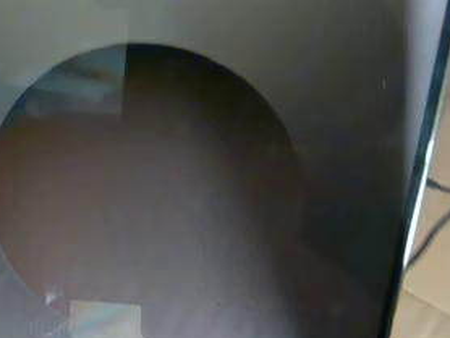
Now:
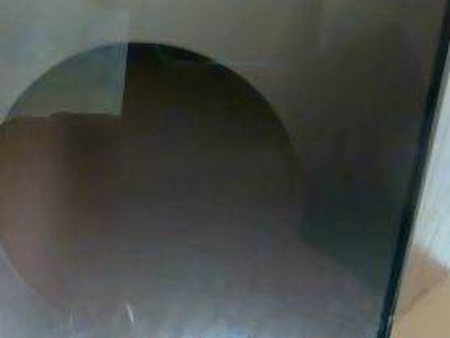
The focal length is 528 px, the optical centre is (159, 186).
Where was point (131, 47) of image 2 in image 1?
moved
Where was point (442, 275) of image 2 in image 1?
out of view
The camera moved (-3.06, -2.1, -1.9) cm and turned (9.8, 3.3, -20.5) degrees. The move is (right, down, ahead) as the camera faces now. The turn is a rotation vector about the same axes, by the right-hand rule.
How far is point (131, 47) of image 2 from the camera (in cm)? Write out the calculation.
Match in image 1: it moved, so can't triangulate
Depth ≈ 7.5 cm
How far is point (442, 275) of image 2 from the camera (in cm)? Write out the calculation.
Match in image 1: out of view, so can't triangulate
Depth ≈ 95.2 cm
